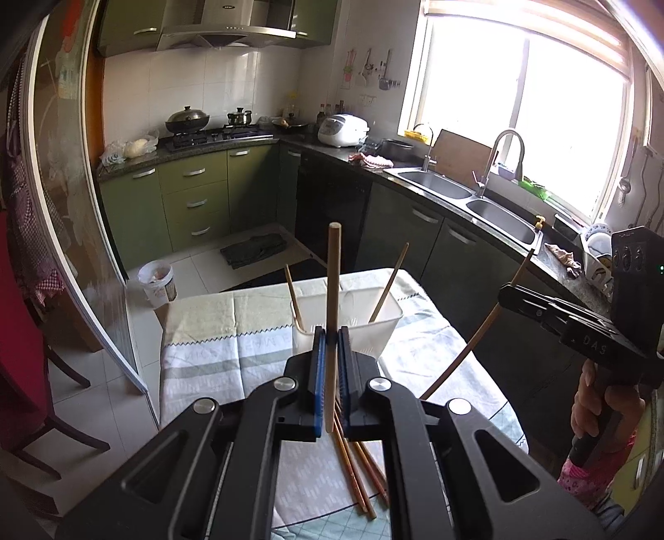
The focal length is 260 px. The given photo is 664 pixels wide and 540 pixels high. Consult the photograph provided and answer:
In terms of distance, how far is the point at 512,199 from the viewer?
111.6 centimetres

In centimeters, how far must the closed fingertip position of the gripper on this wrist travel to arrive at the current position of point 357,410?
6.0

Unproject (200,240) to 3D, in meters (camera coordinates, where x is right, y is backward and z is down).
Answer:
(-0.948, -1.696, -0.232)

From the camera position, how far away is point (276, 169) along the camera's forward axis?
1757 mm

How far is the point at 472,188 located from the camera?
1.210 m

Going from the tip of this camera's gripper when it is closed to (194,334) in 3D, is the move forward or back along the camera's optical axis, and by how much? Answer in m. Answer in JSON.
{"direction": "forward", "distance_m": 0.307}

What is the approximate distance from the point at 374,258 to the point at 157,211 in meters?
1.386

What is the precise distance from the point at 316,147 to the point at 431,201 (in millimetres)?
836

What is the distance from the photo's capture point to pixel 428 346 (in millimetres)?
486

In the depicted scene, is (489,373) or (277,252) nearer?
(489,373)

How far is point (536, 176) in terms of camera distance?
1.024m

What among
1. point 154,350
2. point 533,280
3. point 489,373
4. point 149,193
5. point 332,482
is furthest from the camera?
point 149,193

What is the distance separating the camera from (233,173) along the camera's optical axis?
156.5 cm

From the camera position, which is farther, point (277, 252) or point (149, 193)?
point (277, 252)

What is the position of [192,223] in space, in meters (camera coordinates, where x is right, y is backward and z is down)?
(-0.959, -1.576, -0.339)

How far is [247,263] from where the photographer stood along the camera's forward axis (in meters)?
1.746

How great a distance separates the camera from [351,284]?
0.610 metres

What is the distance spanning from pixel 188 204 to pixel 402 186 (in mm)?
1335

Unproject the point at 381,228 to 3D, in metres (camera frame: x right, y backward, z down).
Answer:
(0.251, -1.229, -0.215)

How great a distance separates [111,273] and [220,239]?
2.926 feet

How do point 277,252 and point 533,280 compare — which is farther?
point 277,252

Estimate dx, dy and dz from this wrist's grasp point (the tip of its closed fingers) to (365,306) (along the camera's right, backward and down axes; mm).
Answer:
(53, -243, 15)

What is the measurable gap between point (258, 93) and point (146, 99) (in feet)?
3.182

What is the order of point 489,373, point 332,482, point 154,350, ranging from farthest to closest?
point 154,350
point 489,373
point 332,482

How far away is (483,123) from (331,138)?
976 millimetres

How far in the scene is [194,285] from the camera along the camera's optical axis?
1.507 meters

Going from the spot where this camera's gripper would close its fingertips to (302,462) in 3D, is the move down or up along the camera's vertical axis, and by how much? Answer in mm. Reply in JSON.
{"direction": "down", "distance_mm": 239}
